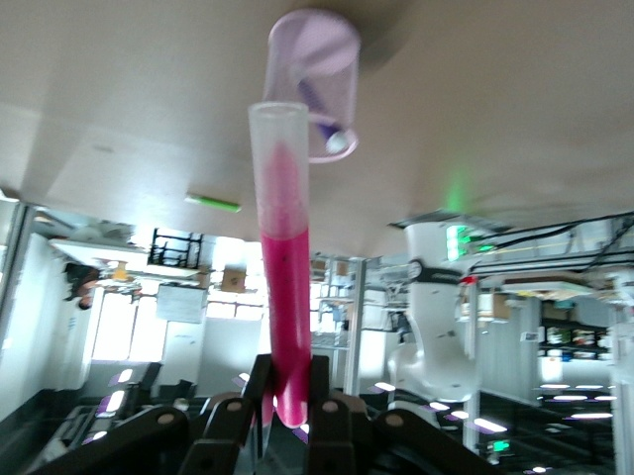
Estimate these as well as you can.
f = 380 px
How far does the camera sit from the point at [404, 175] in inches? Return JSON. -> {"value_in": 25.4}
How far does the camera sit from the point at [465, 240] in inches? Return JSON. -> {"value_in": 34.9}
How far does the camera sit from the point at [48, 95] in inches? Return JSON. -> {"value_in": 19.1}
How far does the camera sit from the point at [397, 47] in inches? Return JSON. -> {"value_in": 13.6}
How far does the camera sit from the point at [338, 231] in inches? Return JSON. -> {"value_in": 43.9}
